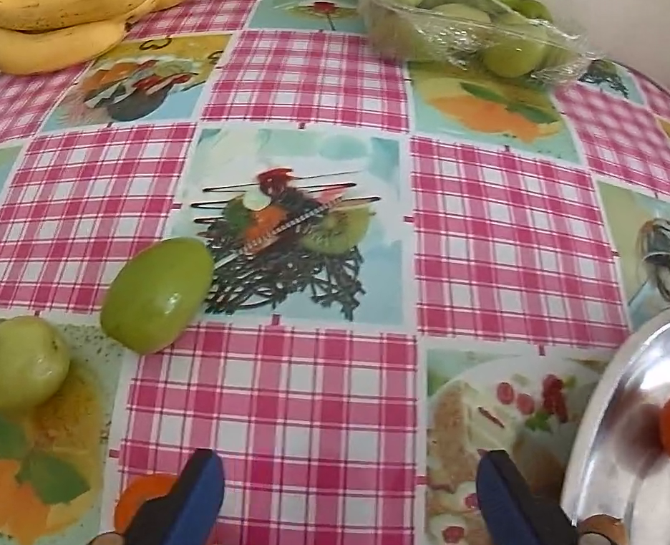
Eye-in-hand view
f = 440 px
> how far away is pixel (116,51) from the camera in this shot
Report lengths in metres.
0.298 metres
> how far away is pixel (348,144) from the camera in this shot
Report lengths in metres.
0.243 metres
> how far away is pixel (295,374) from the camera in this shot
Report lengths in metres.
0.177 metres
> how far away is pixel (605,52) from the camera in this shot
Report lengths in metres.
0.353 metres
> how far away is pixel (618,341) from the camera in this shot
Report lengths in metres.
0.195 metres
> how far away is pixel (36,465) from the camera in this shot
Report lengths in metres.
0.148 metres
